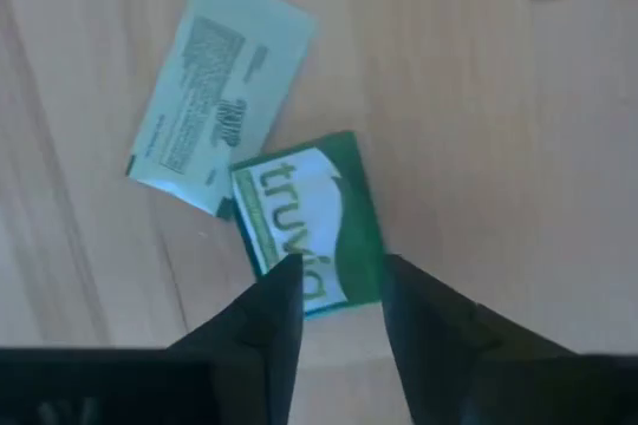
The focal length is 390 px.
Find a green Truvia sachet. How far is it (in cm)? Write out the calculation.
Location: (305, 216)
Opposite edges: (288, 149), (331, 311)
Span in the image = sqrt((331 - 288)^2 + (311 - 149)^2) = 168 px
Real span: about 5.2 cm
Distance = focal length * real span / span in the image = 390 * 5.2 / 168 = 12.1 cm
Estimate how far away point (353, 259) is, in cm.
11.7
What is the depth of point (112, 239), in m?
0.124
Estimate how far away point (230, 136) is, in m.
0.115
